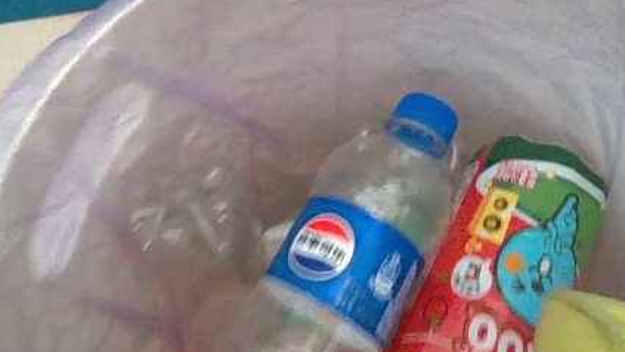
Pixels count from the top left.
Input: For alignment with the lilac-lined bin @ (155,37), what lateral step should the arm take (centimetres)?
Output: Left: 4.4 centimetres.
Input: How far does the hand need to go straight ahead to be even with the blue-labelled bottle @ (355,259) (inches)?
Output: 4.3 inches.
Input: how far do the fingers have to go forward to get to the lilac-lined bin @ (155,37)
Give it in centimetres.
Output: 15.9 centimetres.
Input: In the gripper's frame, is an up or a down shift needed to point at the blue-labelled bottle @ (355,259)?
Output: Down.
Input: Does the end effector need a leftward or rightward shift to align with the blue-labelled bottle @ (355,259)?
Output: Right.
